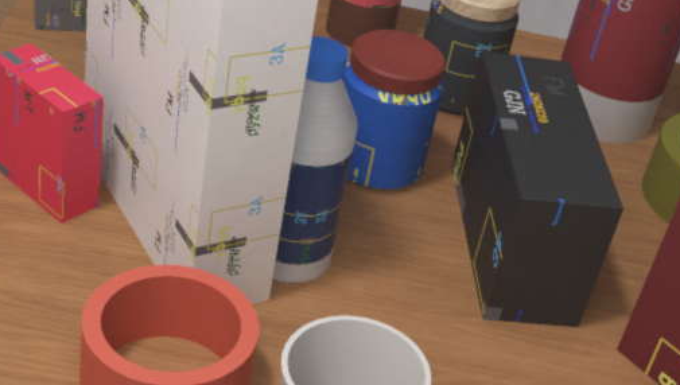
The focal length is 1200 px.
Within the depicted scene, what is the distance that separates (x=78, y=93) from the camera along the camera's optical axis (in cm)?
75.0

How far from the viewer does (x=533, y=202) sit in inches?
28.23

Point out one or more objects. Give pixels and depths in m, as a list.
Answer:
- jar (392, 107): 0.820 m
- bottle (317, 166): 0.720 m

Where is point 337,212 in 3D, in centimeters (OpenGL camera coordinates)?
(-0.2, -1.2, -75.9)

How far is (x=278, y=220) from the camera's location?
71.7 cm

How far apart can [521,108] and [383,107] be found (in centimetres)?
9.5

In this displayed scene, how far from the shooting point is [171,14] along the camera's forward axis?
66.4 centimetres

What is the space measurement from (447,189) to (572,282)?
156 millimetres

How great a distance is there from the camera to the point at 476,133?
842 millimetres

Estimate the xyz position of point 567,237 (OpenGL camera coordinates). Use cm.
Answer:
(14.0, -2.8, -73.5)

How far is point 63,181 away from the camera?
765 millimetres

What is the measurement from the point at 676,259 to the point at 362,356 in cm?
20.7

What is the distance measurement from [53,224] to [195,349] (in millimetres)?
142

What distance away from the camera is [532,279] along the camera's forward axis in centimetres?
75.4

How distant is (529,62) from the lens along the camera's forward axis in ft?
2.781
